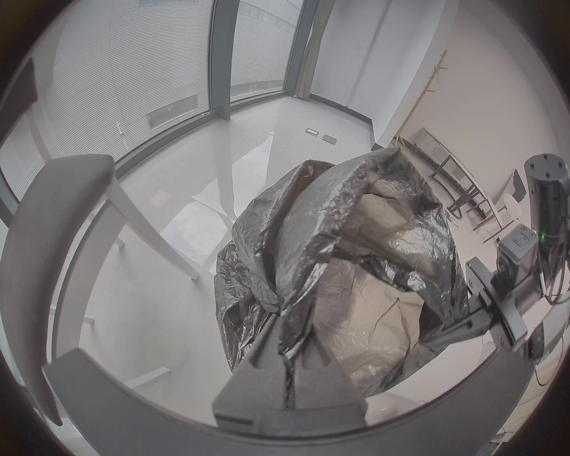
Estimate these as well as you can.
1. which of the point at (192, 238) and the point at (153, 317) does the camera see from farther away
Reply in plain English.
Of the point at (192, 238) and the point at (153, 317), the more distant from the viewpoint is the point at (192, 238).
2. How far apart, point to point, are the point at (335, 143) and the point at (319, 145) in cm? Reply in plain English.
The actual distance between the point at (335, 143) and the point at (319, 145) is close to 20.1 centimeters.
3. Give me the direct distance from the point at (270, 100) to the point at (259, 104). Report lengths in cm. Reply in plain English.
distance from the point at (270, 100) to the point at (259, 104) is roughly 27.6 centimeters
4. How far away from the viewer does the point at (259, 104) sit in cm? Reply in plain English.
The distance from the camera to the point at (259, 104) is 144.1 centimeters.
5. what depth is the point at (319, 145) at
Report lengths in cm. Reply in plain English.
The point at (319, 145) is at a depth of 108.9 centimeters.
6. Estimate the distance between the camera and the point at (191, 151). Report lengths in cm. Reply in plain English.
Seen from the camera, the point at (191, 151) lies at a depth of 80.9 centimeters.
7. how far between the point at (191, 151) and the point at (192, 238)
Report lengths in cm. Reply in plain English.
The segment joining the point at (191, 151) and the point at (192, 238) has a length of 62.4 centimeters.
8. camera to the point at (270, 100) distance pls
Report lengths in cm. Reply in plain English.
Looking through the camera, the point at (270, 100) is about 159.3 centimeters away.
